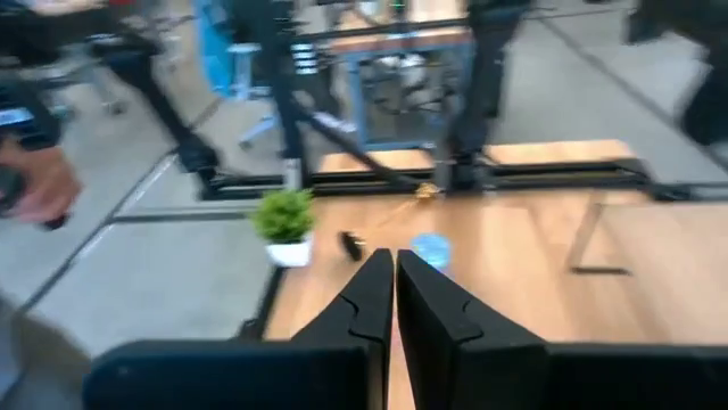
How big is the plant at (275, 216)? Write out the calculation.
Real size ≈ 9.9 cm
Edge pixels: (254, 216), (312, 216)
Size in pixels = 312 - 254 = 58 px
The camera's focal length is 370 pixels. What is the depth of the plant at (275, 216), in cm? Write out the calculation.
Distance from the camera = focal length * real size / size in pixels = 370 * 9.9 / 58 = 63.2 cm
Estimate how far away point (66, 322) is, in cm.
174.3
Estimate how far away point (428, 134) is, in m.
2.41
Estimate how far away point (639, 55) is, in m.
3.44
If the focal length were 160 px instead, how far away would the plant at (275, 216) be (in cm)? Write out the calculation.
Distance from the camera = focal length * real size / size in pixels = 160 * 9.9 / 58 = 27.3 cm
